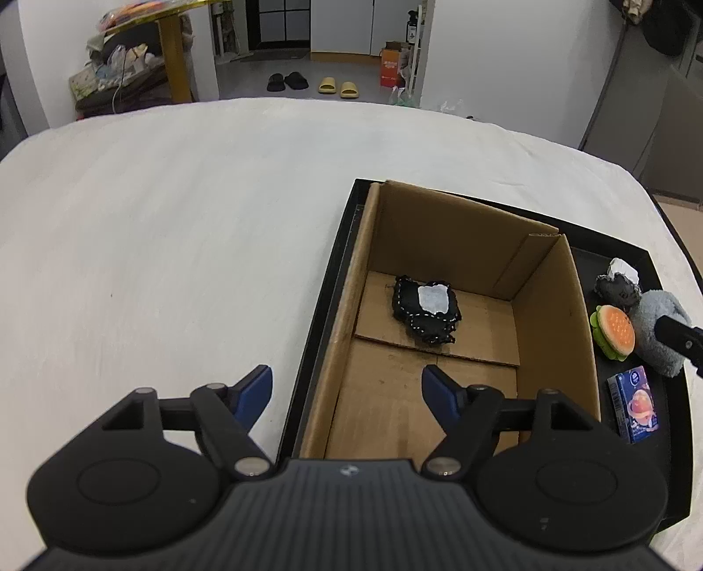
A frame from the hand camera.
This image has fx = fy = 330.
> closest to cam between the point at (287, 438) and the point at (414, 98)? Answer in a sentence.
The point at (287, 438) sits closer.
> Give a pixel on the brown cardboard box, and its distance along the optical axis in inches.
(444, 245), 8.8 in
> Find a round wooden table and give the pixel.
The camera can't see the round wooden table from here.
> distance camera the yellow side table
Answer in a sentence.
I'd say 26.8 in.
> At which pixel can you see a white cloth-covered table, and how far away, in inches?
(175, 219), 12.6 in
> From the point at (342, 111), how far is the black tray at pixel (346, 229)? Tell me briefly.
12.8 in or so.
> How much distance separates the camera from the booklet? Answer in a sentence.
I'd need a view that shows the booklet, and this one doesn't.
